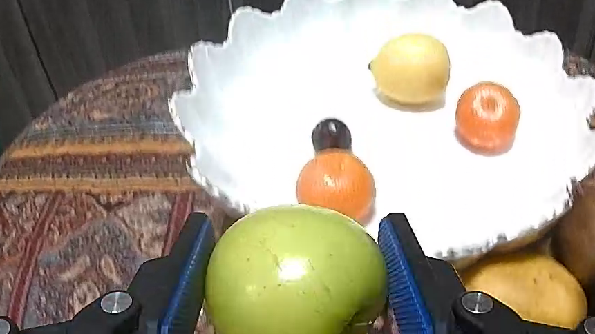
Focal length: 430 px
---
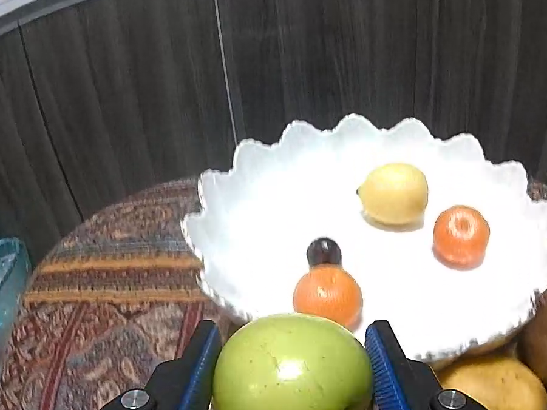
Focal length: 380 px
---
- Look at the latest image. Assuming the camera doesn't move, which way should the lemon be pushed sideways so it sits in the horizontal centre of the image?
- left
